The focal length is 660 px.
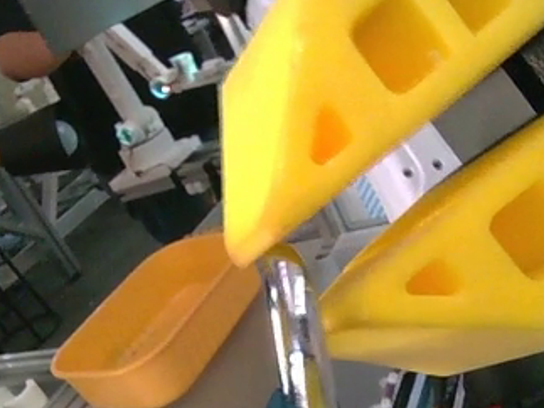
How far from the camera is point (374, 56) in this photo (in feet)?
0.277

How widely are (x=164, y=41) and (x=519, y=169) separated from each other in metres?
1.264

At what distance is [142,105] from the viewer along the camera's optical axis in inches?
52.82

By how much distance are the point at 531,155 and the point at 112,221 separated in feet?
12.710

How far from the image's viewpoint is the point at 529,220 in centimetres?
8.5

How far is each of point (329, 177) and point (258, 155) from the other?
0.033 ft

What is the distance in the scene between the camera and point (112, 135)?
1.386 m

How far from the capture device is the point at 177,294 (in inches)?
32.43

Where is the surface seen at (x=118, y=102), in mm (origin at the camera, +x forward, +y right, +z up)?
(1330, -295, 194)

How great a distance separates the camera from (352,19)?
81 millimetres

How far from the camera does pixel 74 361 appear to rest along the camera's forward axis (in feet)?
2.259

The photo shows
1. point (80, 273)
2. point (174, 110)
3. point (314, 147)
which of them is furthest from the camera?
point (80, 273)

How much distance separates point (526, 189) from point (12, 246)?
3722 mm

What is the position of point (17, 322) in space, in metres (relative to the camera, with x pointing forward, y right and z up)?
(3.162, -1.208, -0.568)

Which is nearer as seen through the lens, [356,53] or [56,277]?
[356,53]

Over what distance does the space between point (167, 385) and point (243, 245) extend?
57.5cm

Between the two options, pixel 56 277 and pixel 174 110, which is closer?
pixel 174 110

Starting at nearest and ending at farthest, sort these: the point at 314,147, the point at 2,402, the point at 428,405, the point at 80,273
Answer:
the point at 314,147 → the point at 428,405 → the point at 2,402 → the point at 80,273

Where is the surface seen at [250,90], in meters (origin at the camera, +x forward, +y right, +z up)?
(0.090, -0.003, 0.015)

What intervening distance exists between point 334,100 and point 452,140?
3.06 inches

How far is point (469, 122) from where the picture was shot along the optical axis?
5.60 inches

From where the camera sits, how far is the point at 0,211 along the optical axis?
142.42 inches

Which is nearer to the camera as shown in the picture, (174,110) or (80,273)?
(174,110)
